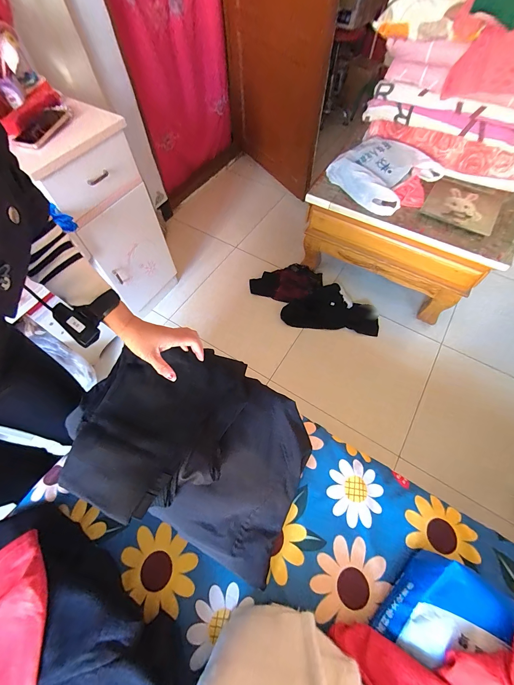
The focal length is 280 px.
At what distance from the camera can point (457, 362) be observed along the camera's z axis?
1.38 m

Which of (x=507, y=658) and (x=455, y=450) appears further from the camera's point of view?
(x=455, y=450)

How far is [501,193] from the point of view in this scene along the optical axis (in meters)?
1.15

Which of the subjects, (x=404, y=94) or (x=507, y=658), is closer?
(x=507, y=658)

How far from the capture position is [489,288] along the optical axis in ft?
4.89

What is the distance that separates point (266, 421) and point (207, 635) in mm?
400

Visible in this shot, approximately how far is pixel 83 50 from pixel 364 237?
124.3 cm

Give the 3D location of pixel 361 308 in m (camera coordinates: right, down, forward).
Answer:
(0.530, -0.172, 1.442)

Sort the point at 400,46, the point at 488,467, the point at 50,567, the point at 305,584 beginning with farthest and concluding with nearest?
1. the point at 488,467
2. the point at 400,46
3. the point at 305,584
4. the point at 50,567

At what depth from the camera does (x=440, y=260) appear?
44.18 inches

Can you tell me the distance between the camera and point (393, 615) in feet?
1.66

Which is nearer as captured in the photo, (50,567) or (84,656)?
(84,656)

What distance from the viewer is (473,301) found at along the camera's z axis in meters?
1.49

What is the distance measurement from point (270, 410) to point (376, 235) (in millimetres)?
971

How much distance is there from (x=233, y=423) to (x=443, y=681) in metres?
0.51

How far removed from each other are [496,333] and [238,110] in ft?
6.53

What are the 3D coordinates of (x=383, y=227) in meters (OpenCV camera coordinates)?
(0.511, -0.465, 1.149)

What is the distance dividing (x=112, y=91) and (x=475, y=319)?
198.6 centimetres

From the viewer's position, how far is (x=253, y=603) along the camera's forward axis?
1.782 feet

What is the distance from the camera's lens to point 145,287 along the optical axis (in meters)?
1.35

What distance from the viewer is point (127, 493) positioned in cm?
44.7

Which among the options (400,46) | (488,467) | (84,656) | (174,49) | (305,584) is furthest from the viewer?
(174,49)

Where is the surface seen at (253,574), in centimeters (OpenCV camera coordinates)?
(-0.6, 42.0, 51.4)
